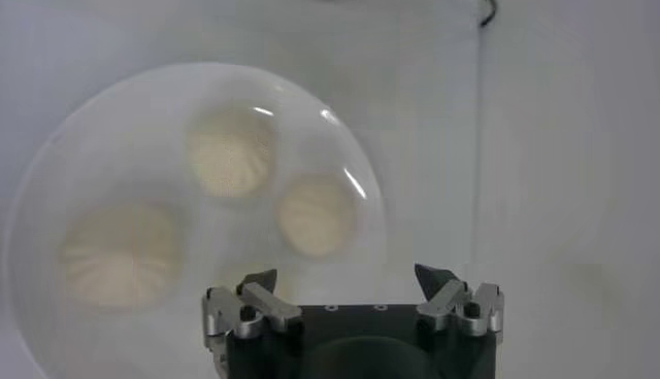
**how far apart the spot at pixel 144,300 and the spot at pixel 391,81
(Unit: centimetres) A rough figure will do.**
~35 cm

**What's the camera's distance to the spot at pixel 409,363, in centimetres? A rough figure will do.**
The spot at pixel 409,363 sits about 12 cm away.

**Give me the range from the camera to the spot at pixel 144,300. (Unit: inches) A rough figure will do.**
Looks like 11 in.

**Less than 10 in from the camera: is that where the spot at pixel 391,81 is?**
No.

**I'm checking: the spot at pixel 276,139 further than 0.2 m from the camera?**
Yes.

